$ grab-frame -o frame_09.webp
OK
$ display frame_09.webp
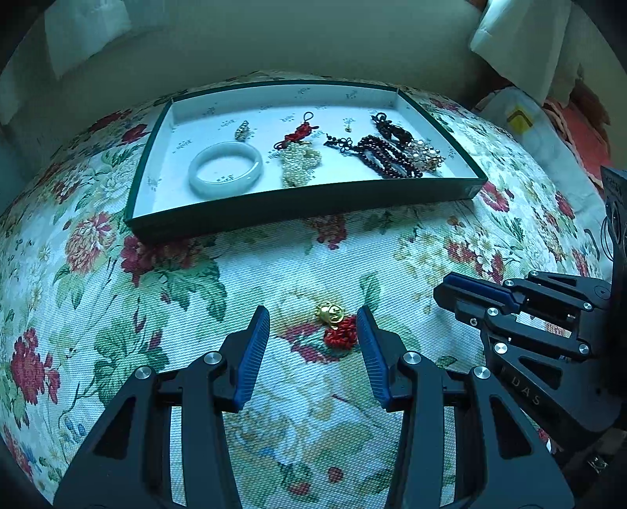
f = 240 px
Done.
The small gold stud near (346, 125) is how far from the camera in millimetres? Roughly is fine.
Looks like 264 millimetres.

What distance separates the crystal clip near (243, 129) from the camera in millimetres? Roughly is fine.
Approximately 226 millimetres.

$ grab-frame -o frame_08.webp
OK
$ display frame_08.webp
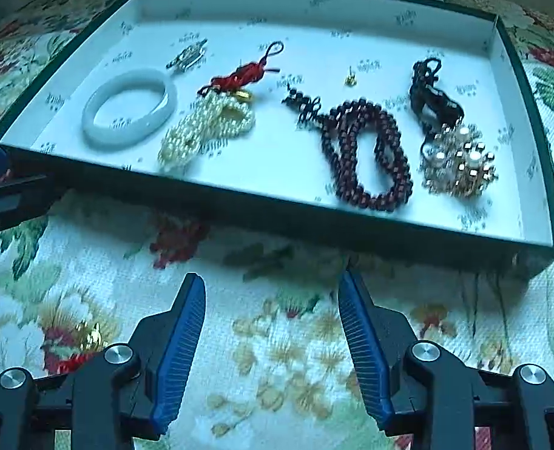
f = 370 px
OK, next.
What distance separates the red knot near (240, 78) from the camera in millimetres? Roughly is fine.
215 millimetres or so.

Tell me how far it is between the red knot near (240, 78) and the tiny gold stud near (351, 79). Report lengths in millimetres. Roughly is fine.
That's roughly 74 millimetres.

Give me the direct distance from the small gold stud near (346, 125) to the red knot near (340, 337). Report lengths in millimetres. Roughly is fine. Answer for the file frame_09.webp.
It's about 244 millimetres.

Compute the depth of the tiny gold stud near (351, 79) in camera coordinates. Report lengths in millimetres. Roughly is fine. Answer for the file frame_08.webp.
Looks like 231 millimetres.

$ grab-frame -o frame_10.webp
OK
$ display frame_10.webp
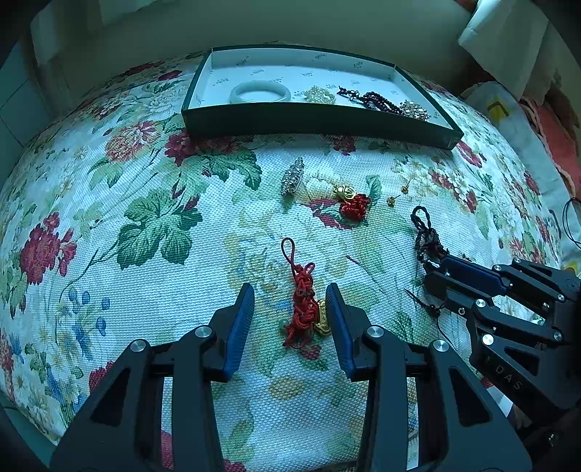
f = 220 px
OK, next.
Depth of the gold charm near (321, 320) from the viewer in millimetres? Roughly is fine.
Roughly 123 millimetres.

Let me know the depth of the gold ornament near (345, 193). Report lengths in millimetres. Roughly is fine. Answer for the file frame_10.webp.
165 millimetres from the camera.

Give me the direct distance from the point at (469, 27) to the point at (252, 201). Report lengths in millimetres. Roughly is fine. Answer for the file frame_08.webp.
236 millimetres or so.

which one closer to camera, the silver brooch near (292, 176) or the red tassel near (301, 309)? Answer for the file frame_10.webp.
The red tassel is closer.

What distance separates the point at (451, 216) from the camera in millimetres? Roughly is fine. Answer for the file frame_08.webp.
The depth is 176 millimetres.

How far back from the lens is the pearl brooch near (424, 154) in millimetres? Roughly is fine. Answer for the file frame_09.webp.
Around 231 millimetres.

